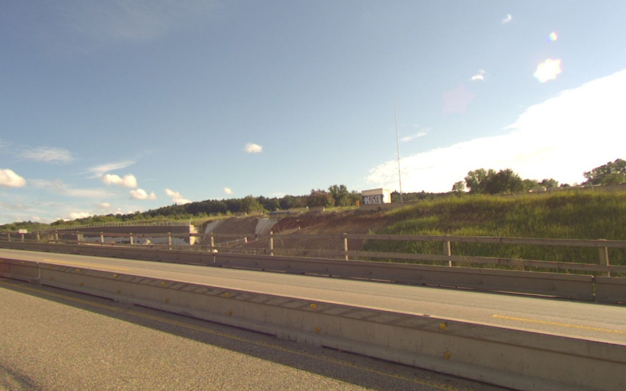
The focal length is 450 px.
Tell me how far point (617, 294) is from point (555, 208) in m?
39.0

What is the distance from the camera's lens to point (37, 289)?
9342 millimetres

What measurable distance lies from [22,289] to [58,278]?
925 mm

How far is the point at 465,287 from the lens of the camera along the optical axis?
11326 mm

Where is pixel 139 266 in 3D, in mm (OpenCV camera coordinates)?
(-6346, 2513, 16054)

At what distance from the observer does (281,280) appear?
1194 centimetres

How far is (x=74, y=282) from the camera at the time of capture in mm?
8922

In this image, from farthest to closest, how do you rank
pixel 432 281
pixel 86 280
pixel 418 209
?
pixel 418 209 > pixel 432 281 > pixel 86 280

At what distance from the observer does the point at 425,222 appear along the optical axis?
51116mm

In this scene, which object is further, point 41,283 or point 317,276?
point 317,276

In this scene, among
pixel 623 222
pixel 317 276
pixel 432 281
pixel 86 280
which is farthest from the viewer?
pixel 623 222

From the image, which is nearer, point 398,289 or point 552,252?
point 398,289

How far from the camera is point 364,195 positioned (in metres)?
81.0

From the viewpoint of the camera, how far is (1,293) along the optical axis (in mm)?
8765

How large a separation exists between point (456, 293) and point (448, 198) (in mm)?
46109

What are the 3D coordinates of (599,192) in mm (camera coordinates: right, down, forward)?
(26699, -223, 44797)

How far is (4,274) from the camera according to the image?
11257 mm

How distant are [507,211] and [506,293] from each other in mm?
39690

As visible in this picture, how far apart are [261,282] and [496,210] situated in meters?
42.5

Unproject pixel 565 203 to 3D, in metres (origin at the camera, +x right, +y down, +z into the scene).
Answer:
(23.71, 0.75, 44.79)

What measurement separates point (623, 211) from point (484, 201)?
520 inches

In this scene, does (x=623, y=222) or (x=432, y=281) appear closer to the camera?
(x=432, y=281)

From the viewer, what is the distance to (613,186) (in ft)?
147
